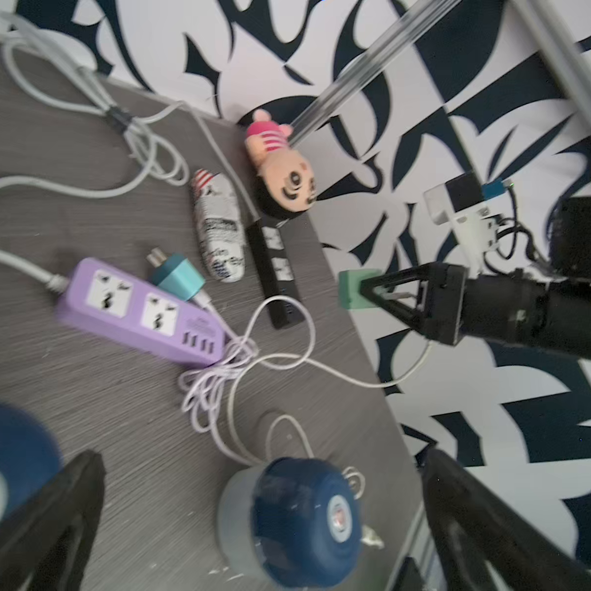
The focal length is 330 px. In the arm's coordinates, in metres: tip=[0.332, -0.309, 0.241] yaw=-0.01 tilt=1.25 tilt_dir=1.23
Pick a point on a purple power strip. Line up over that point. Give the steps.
Purple power strip: pixel (110, 304)
Going straight down, the gripper lands at: (28, 517)
Offset right in the image ≈ 0.002 m
Offset up in the image ≈ 0.145 m
Image right, in the arm's axes = (cos(yaw), sin(yaw)) = (cos(-0.01), sin(-0.01)) = (1.000, -0.010)
Image up, in the arm's axes = (-sin(yaw), cos(yaw)) = (0.010, 1.000)
Move = offset right × image right + offset up × image up = 0.002 × (1.000, -0.010) + 0.145 × (0.010, 1.000) = (0.003, 0.145) m
New position = tip + move = (0.332, -0.309) + (0.003, 0.145) = (0.335, -0.164) m
Distance to move = √(0.003² + 0.145²) = 0.145 m
Lined up before moving (within 0.02 m)? 0.145 ≥ 0.02, so no
